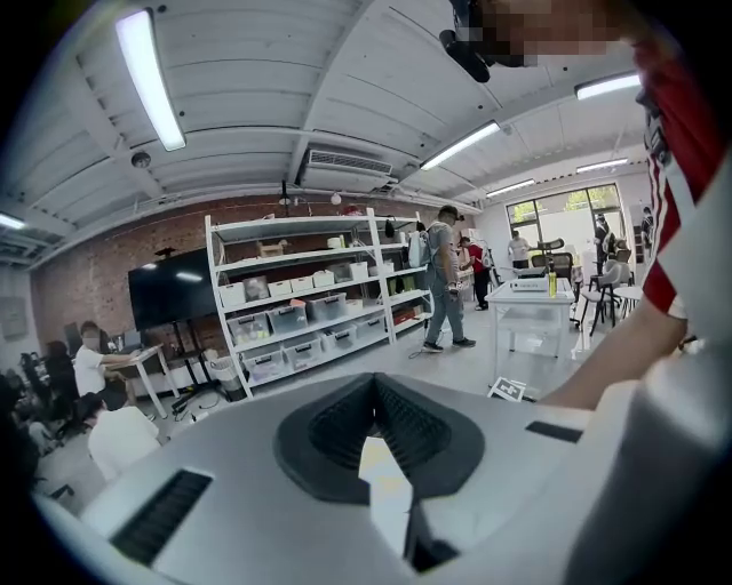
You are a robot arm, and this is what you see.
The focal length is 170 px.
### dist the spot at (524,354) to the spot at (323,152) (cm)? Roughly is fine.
It's about 319 cm.

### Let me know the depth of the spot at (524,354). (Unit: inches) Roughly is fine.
54 in, roughly.

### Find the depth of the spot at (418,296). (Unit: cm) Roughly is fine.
It's roughly 274 cm from the lens.

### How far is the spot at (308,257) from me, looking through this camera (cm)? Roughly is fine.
The depth is 204 cm.

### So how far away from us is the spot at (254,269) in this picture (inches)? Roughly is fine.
77 in from the camera.

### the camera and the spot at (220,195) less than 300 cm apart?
Yep.

